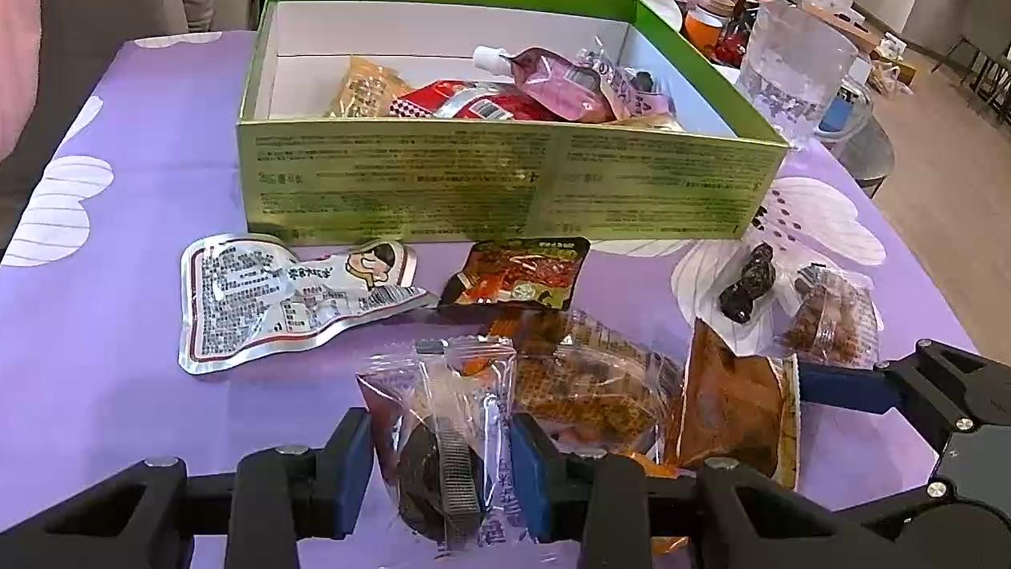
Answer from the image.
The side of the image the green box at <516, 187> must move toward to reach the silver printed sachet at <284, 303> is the left.
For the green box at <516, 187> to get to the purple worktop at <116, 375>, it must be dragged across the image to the left.
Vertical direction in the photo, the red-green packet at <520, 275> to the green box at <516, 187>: up.
